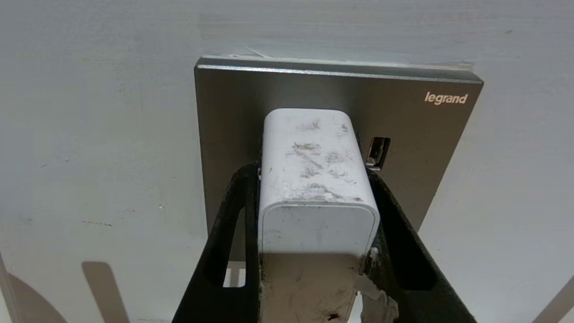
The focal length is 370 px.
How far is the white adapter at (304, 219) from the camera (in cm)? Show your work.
Actual size ≈ 3.0 cm
Opposite edges: (258, 219), (379, 219)
Size in pixels = 379 − 258 = 121 px
Depth = focal length × actual size ÷ size in pixels = 370 × 3.0 ÷ 121 = 9.2 cm
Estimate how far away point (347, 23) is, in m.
0.11
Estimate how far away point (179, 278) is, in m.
0.18
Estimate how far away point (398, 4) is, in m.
0.10
